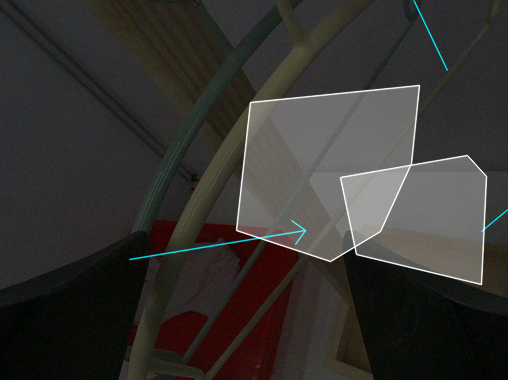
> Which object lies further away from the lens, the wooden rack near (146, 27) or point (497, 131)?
point (497, 131)
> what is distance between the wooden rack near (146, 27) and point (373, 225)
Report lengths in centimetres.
49.4 cm
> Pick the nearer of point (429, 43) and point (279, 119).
point (429, 43)
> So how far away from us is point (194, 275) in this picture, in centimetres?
68.2 cm
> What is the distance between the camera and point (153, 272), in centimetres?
75.5 cm
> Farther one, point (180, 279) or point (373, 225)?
point (180, 279)
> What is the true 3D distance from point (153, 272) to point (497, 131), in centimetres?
72.3 cm
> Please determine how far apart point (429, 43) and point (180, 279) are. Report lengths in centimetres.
61.3 cm
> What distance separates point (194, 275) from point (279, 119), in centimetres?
36.8 cm
